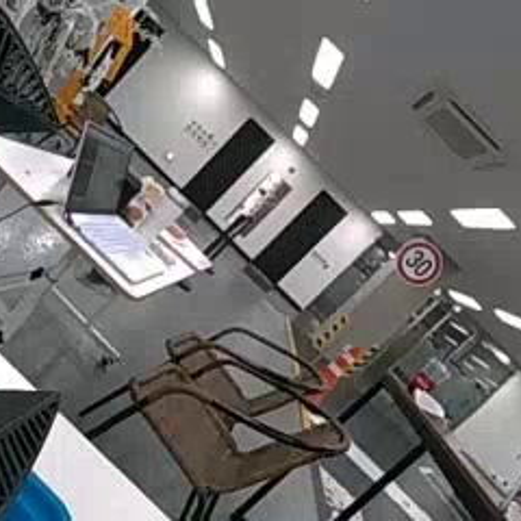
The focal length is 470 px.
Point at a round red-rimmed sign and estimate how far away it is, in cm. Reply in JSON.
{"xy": [420, 257], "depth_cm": 472.2}
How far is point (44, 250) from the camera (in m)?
2.868
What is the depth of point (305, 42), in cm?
506.9
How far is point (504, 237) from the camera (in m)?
5.072
